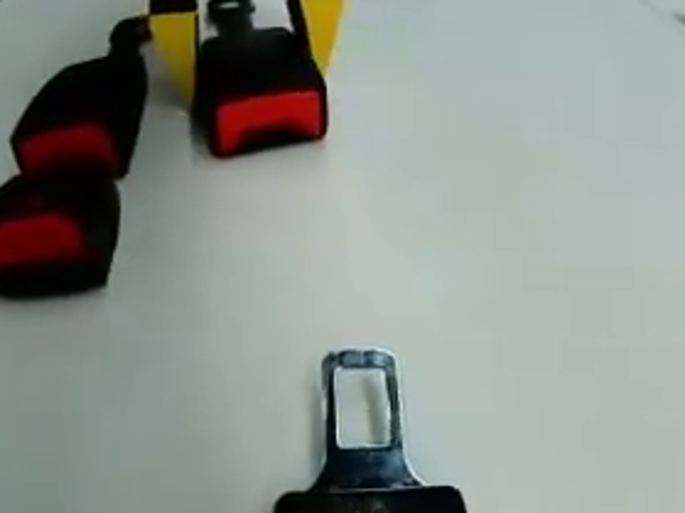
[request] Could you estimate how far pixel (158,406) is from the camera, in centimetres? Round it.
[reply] ~16cm
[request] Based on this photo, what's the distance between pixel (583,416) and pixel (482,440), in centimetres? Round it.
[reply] ~4cm
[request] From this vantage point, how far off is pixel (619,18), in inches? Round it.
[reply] ~15in
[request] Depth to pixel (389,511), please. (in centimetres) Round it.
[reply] ~12cm
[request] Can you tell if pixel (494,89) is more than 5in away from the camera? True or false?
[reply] true
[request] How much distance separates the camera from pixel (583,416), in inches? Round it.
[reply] ~6in
